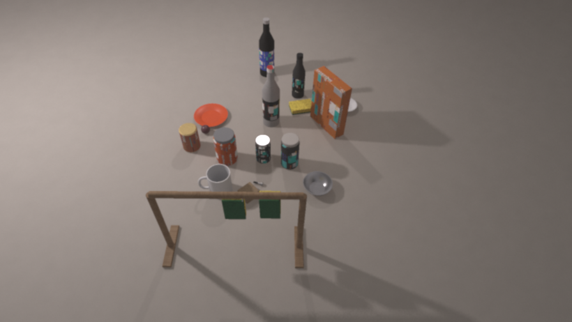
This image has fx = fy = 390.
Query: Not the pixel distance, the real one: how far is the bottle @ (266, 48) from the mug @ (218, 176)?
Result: about 0.70 m
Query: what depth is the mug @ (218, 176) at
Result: about 1.55 m
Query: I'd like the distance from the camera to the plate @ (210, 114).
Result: about 1.82 m
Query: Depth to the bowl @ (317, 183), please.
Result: about 1.58 m
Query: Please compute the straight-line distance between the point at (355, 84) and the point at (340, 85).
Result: about 0.45 m
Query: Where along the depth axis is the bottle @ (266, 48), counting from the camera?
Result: about 1.88 m
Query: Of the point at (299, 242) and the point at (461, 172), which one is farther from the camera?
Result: the point at (461, 172)
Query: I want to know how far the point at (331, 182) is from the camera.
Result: about 1.55 m
